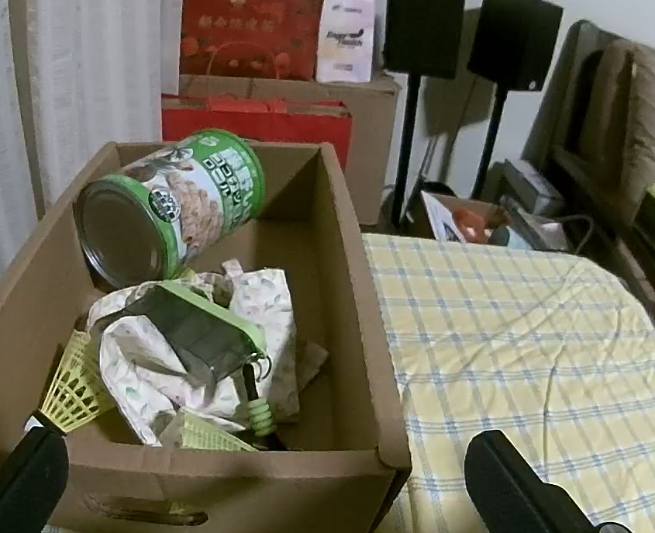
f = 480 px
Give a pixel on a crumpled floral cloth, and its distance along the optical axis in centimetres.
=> column 146, row 354, 26.0 cm
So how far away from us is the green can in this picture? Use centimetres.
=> Approximately 33.4 cm.
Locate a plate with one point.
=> This image doesn't seem to have a plate in it.
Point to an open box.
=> column 192, row 498
